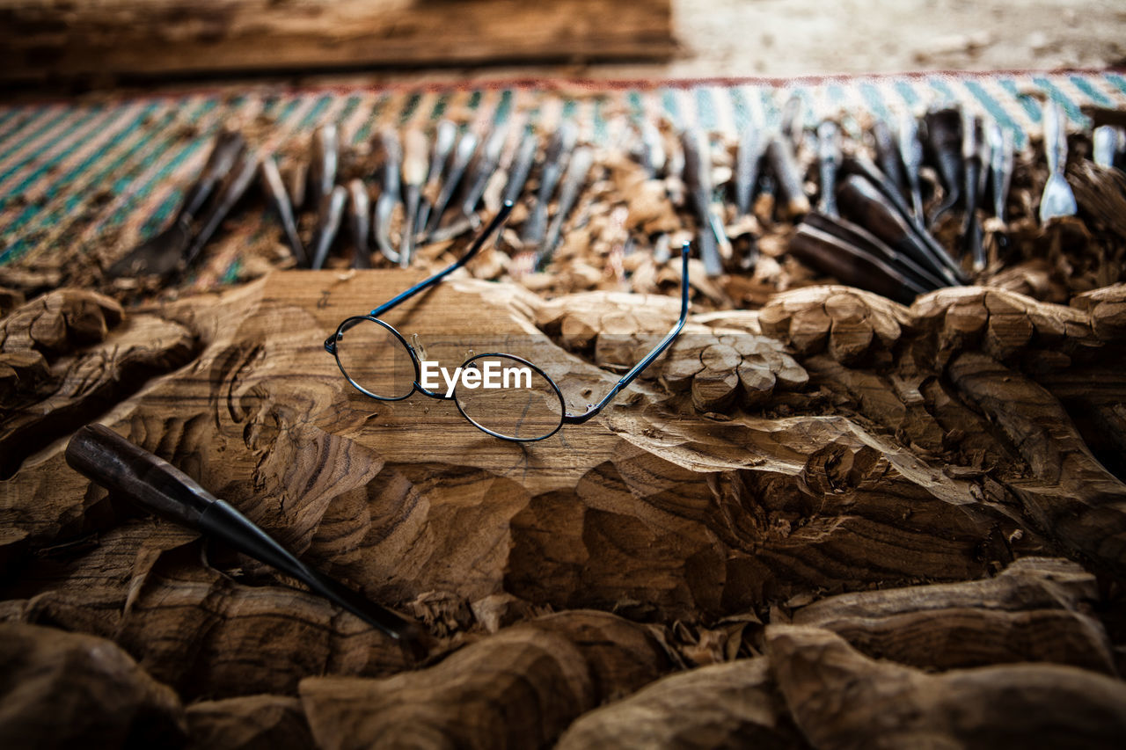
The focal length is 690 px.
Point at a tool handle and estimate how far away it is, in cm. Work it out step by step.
Pixel: (137, 474)
Endpoints: (71, 438), (204, 510)
Apparent size = √((204 - 71)² + (510 - 438)²) = 151 px
True size ≈ 7.2 cm
Depth = focal length · true size / apparent size = 690 · 7.2 / 151 = 32.9 cm
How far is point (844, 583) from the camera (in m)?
0.315
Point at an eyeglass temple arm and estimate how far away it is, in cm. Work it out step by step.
Pixel: (651, 355)
Endpoints: (581, 422), (690, 247)
Apparent size = √((690 - 581)² + (422 - 247)²) = 206 px
True size ≈ 10.7 cm
Depth = focal length · true size / apparent size = 690 · 10.7 / 206 = 35.8 cm
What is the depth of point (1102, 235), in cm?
46.8
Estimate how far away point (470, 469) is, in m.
0.338
